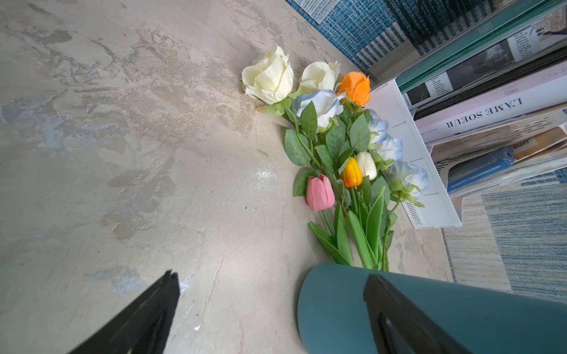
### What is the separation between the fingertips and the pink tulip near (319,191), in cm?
roughly 18 centimetres

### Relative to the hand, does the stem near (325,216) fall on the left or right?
Easy: right.

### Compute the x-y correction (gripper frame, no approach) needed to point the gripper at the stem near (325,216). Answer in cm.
The gripper should go 7 centimetres right and 9 centimetres down.

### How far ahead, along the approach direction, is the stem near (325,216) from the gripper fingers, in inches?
6 inches along the approach axis.

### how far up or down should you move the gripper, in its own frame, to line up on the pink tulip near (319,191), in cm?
Shift 5 centimetres down.

